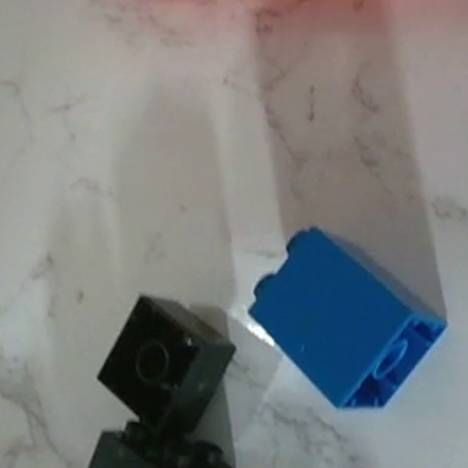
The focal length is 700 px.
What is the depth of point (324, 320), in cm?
18.5
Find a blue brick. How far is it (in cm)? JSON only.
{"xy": [345, 318], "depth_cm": 18.2}
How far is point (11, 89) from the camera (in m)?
0.336
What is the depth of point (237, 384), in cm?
22.7
